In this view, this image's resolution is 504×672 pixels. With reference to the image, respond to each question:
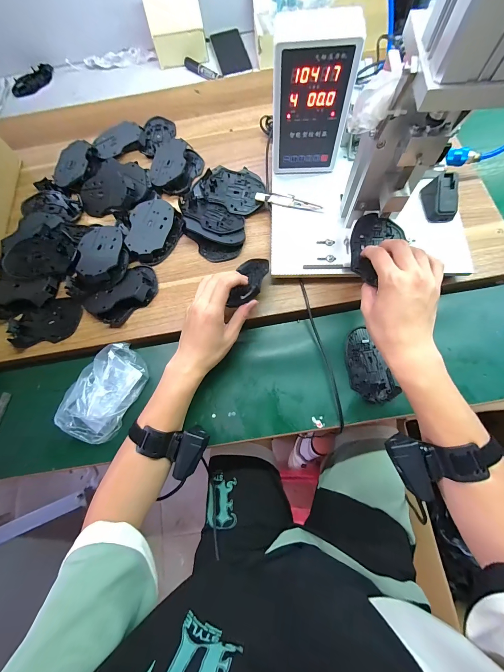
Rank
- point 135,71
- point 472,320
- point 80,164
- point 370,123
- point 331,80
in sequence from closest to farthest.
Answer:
point 370,123 < point 331,80 < point 472,320 < point 80,164 < point 135,71

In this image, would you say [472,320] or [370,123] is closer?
[370,123]

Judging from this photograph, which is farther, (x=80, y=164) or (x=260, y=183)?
(x=80, y=164)

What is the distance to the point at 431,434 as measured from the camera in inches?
11.91

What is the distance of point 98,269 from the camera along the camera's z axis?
0.434 m

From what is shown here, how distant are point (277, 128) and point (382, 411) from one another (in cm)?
46.3

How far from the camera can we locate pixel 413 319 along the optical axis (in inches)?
11.72

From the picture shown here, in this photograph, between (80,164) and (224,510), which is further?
(80,164)

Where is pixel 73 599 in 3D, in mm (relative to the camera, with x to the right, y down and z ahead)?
(-174, 257, 261)

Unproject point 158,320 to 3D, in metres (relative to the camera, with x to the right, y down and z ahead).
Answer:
(-0.154, -0.025, 0.440)

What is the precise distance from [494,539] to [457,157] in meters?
0.543

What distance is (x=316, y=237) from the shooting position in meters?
0.430

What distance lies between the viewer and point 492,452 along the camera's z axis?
282 mm

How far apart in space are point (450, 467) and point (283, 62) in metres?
0.522

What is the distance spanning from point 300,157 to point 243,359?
35.6 centimetres

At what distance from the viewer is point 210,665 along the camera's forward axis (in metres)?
0.247

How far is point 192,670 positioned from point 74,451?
1.205 feet

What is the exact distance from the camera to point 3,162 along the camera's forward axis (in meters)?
0.538

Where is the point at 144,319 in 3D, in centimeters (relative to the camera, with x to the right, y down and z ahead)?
(-17.9, -2.8, 44.4)

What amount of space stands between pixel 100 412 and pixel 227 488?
27.3 centimetres

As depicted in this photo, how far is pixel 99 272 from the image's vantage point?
431mm

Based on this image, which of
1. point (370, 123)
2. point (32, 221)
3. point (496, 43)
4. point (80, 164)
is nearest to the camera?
point (496, 43)

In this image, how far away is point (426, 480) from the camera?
30.3cm
